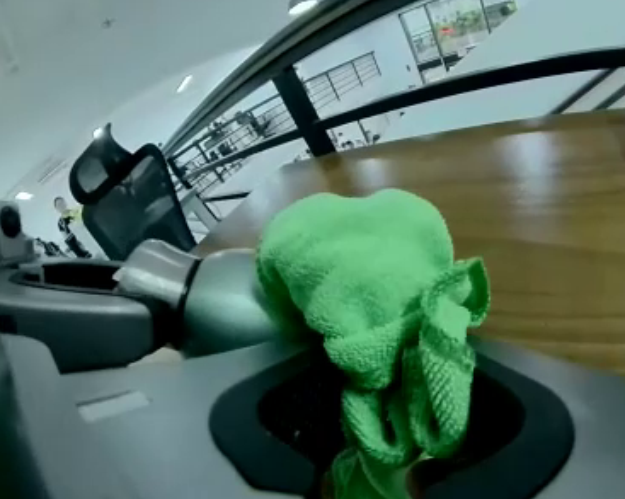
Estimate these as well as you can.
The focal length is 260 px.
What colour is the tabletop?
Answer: Brown
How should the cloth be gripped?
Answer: Pinch a bunched fold firmly, since it is soft and will deform.
Depth reading at the green cloth located at <373, 290>? Measure in cm.
Answer: 8.3 centimetres from the camera.
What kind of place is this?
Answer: An indoor, office-like space
